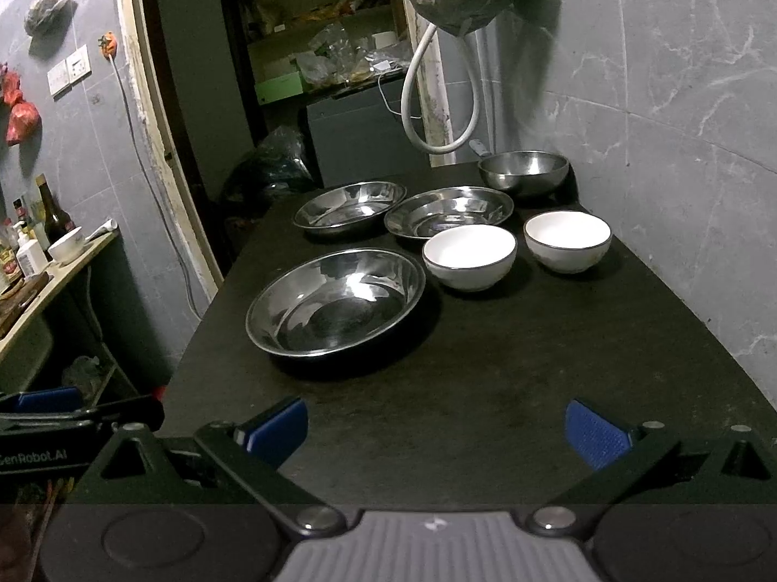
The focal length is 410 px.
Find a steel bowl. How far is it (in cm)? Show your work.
Location: (336, 301)
Edge pixels: (247, 334), (424, 271)
Apparent size = √((424 − 247)² + (334 − 271)²) = 188 px
Physical size ≈ 16.2 cm
Distance from the camera = focal length × physical size ÷ apparent size = 410 × 16.2 ÷ 188 = 35.3 cm
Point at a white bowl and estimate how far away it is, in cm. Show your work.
Location: (478, 260)
Edge pixels: (423, 258), (514, 258)
Apparent size = 514 − 423 = 91 px
Physical size ≈ 8.4 cm
Distance from the camera = focal length × physical size ÷ apparent size = 410 × 8.4 ÷ 91 = 37.8 cm
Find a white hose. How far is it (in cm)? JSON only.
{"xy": [463, 48], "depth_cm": 78.6}
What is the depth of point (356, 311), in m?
0.360
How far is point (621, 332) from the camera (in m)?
0.297
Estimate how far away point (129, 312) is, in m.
1.024
